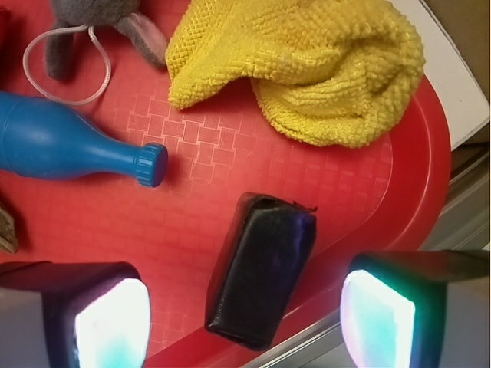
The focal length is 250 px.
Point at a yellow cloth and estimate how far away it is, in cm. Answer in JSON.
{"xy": [333, 65], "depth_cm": 8.1}
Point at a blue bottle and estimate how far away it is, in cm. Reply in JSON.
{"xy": [50, 143], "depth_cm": 9.3}
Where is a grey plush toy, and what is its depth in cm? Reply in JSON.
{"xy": [121, 14], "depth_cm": 9.8}
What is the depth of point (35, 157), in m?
0.094
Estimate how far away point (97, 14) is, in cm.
9.4
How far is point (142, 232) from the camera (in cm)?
12.1
